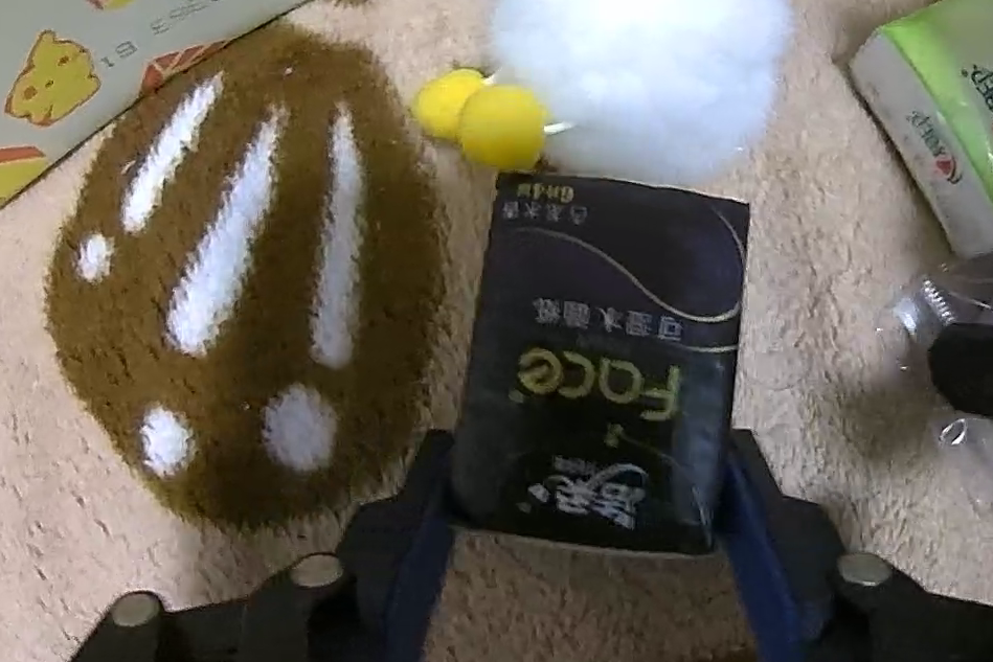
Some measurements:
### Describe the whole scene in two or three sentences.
A dark gripper reaches in from the bottom with a black pack labelled "Face" between its jaws. Behind the pack is a fluffy white thing with two yellow balls beside it, and to the left is a large fuzzy brown shape with white streaks and spots. Parts of other packages show at the upper left and upper right, and something in clear plastic is at the right edge.

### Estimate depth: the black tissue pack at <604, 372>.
99 mm

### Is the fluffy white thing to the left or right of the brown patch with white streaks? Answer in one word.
Right

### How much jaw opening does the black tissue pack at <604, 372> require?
42 mm

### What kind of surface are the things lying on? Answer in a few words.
A fuzzy, pale pinkish-beige fabric

